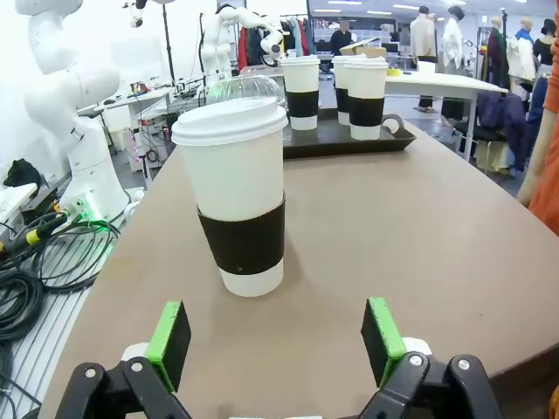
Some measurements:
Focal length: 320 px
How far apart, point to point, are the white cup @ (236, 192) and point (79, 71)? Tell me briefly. Straight-line distance, the white cup @ (236, 192) to point (79, 71): 0.624 m.
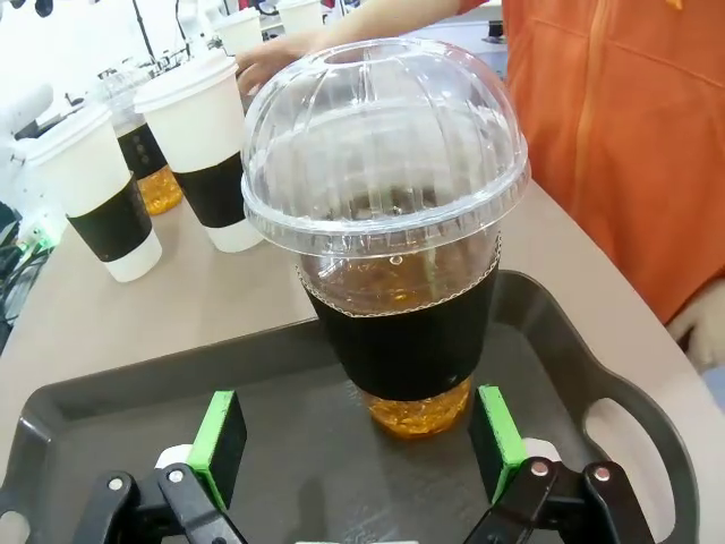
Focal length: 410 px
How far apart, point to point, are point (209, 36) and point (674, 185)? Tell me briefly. Straight-line distance, point (209, 36) to point (674, 185): 2.558 m.
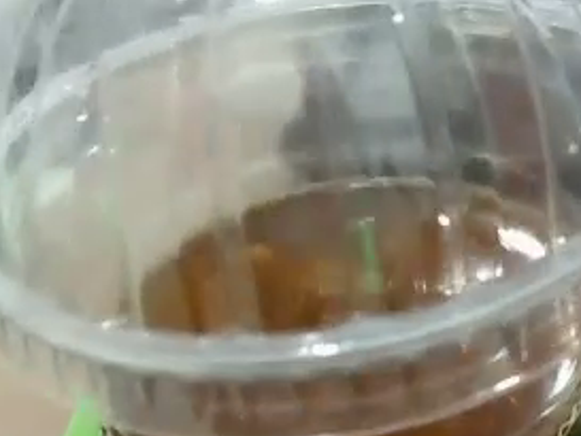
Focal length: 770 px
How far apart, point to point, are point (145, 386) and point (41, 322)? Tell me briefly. Straight-line distance, point (145, 386) to point (41, 322): 0.012 m.
